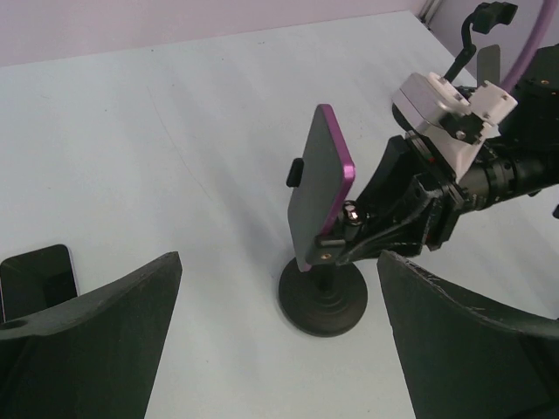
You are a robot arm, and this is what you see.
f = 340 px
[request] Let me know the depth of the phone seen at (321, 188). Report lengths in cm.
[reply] 25.6 centimetres.
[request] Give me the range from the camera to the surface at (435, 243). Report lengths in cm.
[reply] 31.2 centimetres.
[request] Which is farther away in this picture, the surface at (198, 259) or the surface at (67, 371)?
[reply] The surface at (198, 259).
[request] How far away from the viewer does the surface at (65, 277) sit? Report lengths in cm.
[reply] 39.1 centimetres.
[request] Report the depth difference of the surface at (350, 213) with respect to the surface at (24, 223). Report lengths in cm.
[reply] -11.9 centimetres.
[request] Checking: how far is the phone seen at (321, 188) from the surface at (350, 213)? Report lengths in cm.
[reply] 5.4 centimetres.
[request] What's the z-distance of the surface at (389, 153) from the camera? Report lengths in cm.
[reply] 29.2 centimetres.
